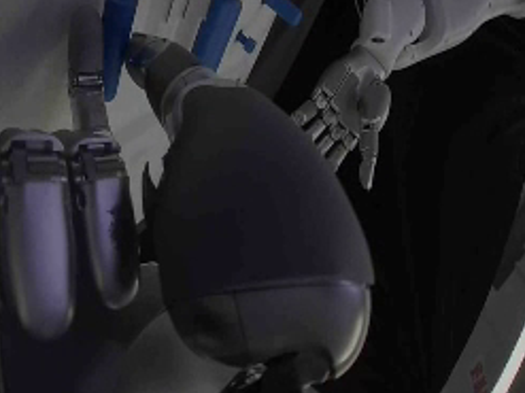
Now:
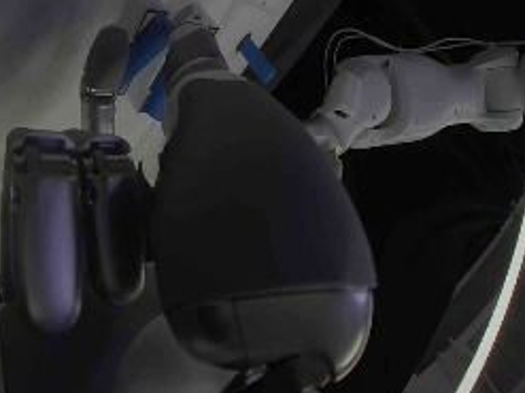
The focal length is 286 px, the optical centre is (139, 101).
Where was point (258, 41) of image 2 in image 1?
out of view
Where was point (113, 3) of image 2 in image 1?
out of view
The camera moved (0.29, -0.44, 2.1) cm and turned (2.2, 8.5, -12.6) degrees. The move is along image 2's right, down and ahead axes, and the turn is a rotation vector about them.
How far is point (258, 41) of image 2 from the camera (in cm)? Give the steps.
Same point in image 1: out of view, so can't triangulate
Estimated depth ≈ 34.6 cm
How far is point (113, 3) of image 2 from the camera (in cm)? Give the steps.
Same point in image 1: out of view, so can't triangulate
Estimated depth ≈ 15.1 cm
